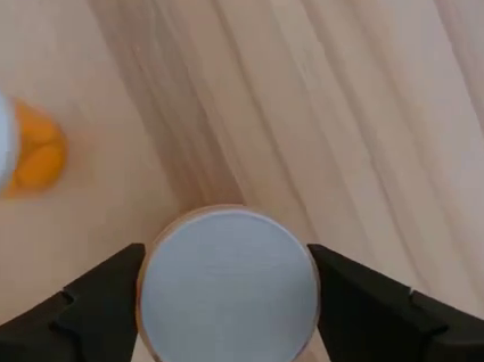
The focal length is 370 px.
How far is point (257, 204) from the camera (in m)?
0.173
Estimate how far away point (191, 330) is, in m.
0.089
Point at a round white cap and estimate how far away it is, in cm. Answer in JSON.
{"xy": [228, 301], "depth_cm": 9.1}
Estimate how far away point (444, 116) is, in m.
0.179
